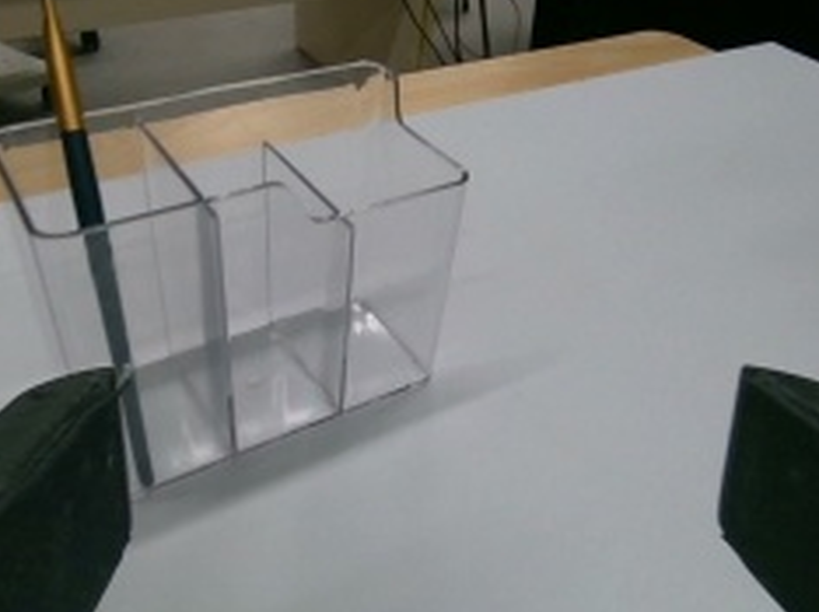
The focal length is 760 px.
Could you tell me the width of the organiser at column 260, row 264?
0.13 m
How far does the camera sit from the organiser at column 260, row 264?
Around 0.21 m.
